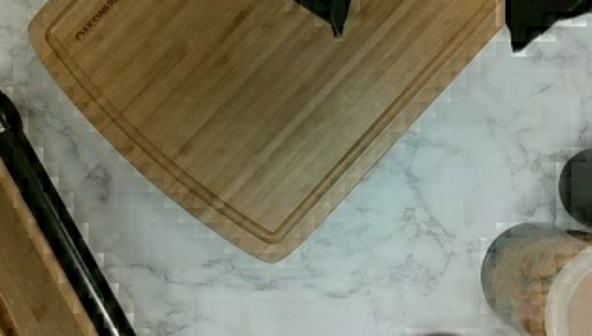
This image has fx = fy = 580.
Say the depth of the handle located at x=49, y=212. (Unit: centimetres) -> About 42.3 cm.
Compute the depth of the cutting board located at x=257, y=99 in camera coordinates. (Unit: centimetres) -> About 48.8 cm.
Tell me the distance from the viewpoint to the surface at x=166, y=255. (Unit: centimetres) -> About 51.4 cm.
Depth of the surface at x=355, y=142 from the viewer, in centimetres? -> About 48.9 cm.
